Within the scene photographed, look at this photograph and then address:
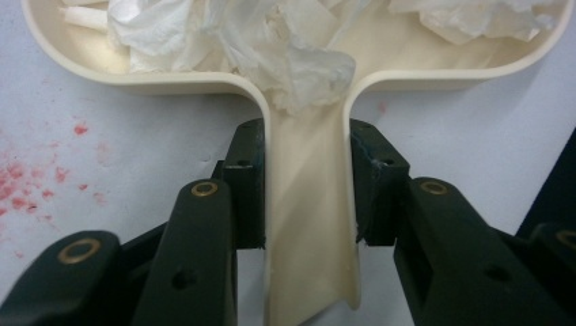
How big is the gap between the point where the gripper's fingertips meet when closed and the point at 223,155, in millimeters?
29

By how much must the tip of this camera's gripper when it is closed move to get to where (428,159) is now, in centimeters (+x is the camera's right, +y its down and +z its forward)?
(4.8, 0.3, 0.3)

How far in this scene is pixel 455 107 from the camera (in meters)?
0.112

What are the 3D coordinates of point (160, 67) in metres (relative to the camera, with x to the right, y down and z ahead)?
(-0.041, -0.031, 0.095)

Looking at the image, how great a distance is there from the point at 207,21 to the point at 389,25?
2.40 inches

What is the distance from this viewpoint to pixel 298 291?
95 mm

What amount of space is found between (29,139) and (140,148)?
0.135 ft

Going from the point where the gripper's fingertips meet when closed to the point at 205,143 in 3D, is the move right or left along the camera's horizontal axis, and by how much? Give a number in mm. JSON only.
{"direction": "left", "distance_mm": 35}

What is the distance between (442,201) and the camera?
0.066 metres

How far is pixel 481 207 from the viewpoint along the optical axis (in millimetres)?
110

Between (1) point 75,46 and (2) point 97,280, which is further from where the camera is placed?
(1) point 75,46

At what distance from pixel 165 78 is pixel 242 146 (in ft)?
0.097

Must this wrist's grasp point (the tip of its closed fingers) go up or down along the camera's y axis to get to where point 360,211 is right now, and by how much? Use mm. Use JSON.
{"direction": "down", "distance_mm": 18}

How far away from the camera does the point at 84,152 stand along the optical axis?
0.108m

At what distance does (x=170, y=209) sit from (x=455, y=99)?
0.115m

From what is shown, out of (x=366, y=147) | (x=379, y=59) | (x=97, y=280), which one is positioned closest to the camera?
(x=97, y=280)

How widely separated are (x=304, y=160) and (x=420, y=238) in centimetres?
4.7

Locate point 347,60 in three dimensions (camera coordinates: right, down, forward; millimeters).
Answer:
(18, -31, 90)

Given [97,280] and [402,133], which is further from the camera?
[402,133]

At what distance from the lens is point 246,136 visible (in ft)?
0.283

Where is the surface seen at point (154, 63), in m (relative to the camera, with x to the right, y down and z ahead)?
(-0.043, -0.032, 0.095)

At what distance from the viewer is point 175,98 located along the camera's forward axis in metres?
0.110

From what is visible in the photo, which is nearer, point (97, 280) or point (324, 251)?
point (97, 280)

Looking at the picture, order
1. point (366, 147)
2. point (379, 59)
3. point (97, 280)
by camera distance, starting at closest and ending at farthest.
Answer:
point (97, 280) → point (366, 147) → point (379, 59)

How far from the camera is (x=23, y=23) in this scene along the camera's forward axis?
0.364 ft

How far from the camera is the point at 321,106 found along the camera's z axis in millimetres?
99

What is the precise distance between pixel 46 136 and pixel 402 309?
5.74 inches
